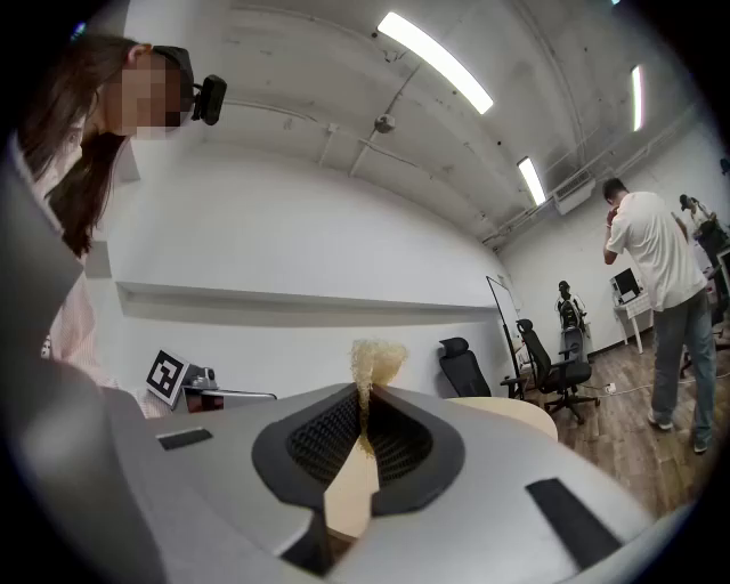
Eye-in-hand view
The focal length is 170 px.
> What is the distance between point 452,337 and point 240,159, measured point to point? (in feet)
9 feet
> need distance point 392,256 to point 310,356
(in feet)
3 feet
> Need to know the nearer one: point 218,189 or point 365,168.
Point 218,189
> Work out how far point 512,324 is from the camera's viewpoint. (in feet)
5 feet
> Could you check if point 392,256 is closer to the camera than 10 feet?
Yes
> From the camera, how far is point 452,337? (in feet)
6 feet
